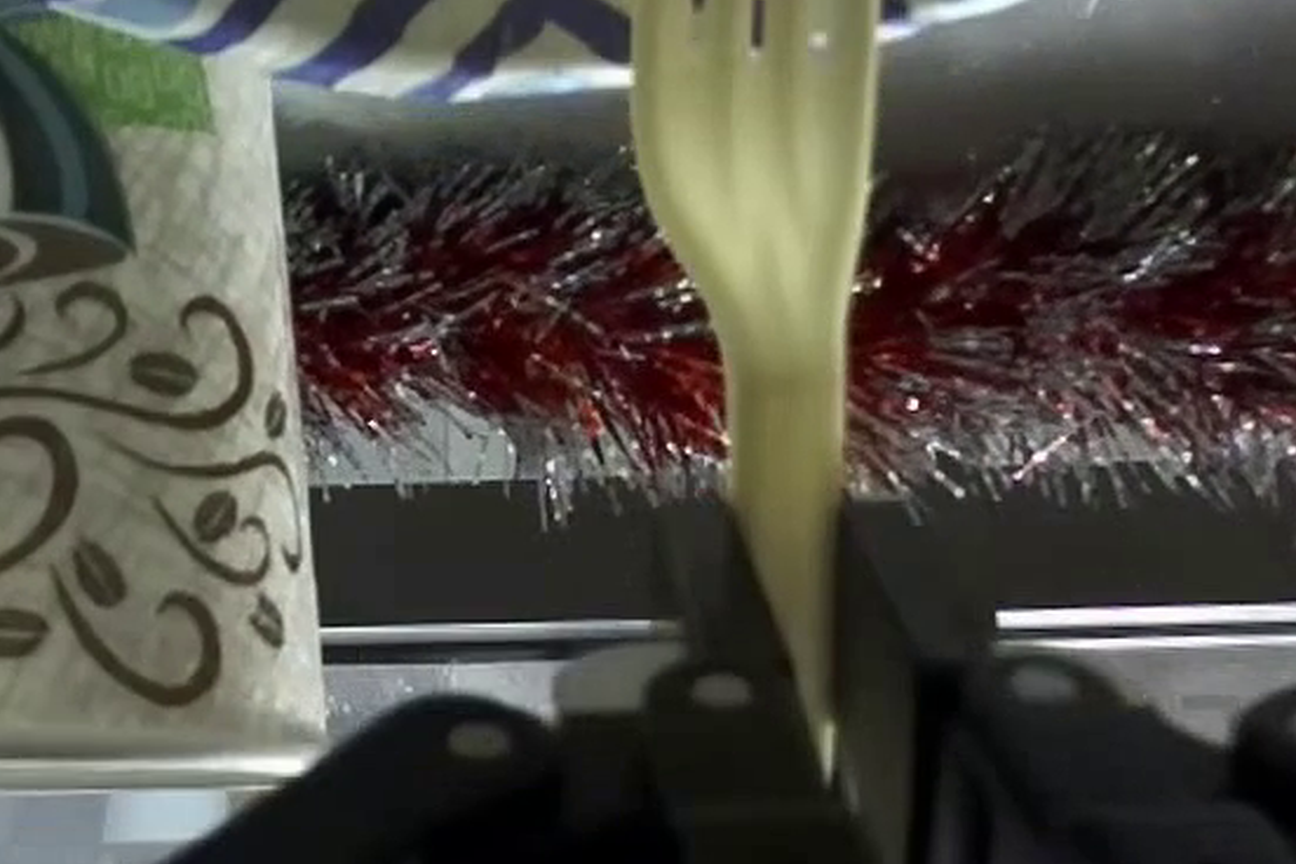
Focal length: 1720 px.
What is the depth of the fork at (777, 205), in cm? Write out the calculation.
True size ≈ 2.0 cm
Edges: (649, 198), (865, 211)
Size in pixels = √((865 - 649)² + (211 - 198)²) = 216 px
Depth = focal length · true size / size in pixels = 1720 · 2.0 / 216 = 15.9 cm
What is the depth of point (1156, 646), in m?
0.558
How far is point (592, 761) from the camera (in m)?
0.126
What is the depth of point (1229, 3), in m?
0.264
